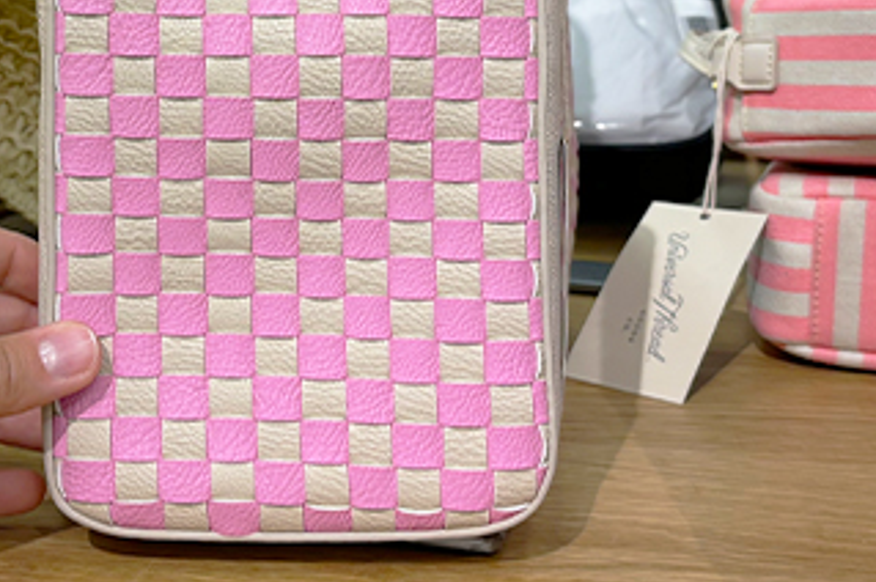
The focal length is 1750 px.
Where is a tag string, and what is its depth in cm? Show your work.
Position in the image: (720, 105)
Edge pixels: (707, 215), (726, 31)
Size in the image = sqrt((726 - 707)**2 + (215 - 31)**2) = 185 px
Real size ~ 6.1 cm
Distance = focal length * real size / size in the image = 1750 * 6.1 / 185 = 57.7 cm
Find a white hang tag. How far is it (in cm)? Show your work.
Position in the image: (665, 300)
Edge pixels: (605, 385), (726, 210)
Size in the image = sqrt((726 - 605)**2 + (385 - 210)**2) = 213 px
Real size ~ 6.8 cm
Distance = focal length * real size / size in the image = 1750 * 6.8 / 213 = 55.9 cm
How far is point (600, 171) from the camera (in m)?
0.695
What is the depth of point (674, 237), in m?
0.557
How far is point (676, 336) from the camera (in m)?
0.549
